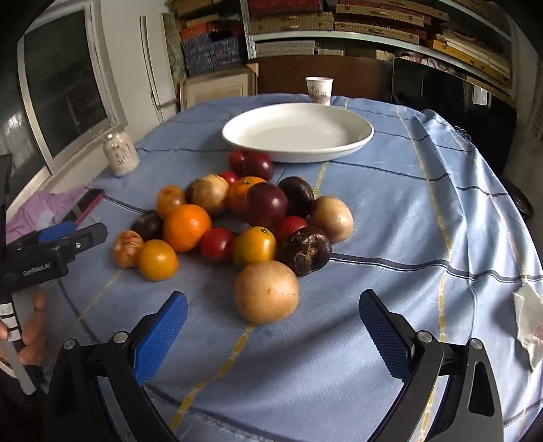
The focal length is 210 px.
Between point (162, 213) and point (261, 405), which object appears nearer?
point (261, 405)

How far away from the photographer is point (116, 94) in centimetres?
94.3

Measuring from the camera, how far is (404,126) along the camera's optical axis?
41.1 cm

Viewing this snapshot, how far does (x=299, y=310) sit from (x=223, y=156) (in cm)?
27.8

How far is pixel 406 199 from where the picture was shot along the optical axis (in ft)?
0.738

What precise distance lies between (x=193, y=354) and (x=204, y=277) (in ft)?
0.229

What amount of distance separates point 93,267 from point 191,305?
162 millimetres

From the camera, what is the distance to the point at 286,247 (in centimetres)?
16.1

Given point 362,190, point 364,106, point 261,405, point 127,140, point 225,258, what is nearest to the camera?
point 261,405

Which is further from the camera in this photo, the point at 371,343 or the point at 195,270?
the point at 195,270

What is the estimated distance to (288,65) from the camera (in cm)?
111.2

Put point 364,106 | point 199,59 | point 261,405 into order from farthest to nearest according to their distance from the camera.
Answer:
point 199,59 > point 364,106 > point 261,405

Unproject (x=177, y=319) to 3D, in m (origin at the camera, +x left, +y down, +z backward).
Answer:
(0.047, 0.048, -0.091)

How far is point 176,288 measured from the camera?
0.167 meters

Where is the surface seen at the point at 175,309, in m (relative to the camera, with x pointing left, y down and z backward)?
(0.048, 0.043, -0.092)

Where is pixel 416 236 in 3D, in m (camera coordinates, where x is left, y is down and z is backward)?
(-0.150, 0.014, -0.184)

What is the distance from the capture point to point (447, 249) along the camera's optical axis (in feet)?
0.512

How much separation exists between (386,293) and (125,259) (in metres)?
0.241

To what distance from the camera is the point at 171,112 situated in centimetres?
143.0

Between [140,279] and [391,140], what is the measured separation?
1.480 ft

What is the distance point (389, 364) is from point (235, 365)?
96 millimetres

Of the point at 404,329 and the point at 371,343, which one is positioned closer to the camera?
the point at 404,329

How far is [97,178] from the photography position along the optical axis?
0.384m
